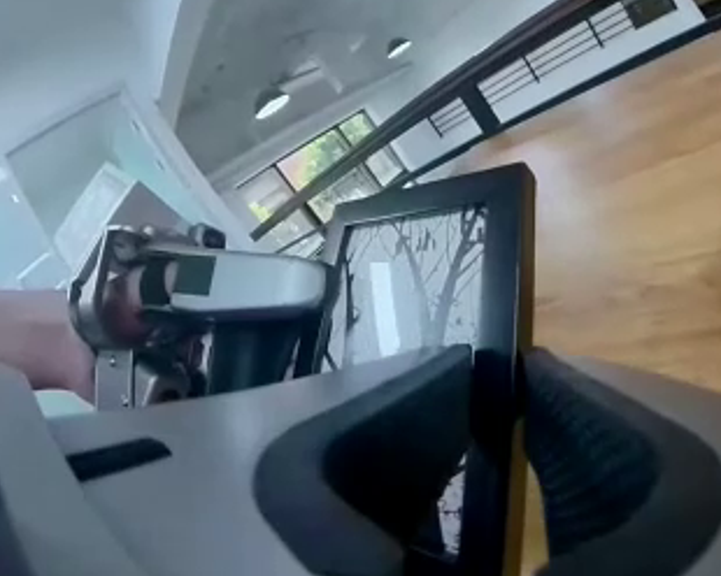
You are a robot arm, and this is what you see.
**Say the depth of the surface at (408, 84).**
The depth is 553.6 centimetres.

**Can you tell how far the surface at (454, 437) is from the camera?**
That's 11.2 centimetres.

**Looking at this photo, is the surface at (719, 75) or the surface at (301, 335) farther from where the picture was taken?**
That's the surface at (719, 75).

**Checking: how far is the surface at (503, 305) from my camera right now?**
Roughly 11.1 centimetres.

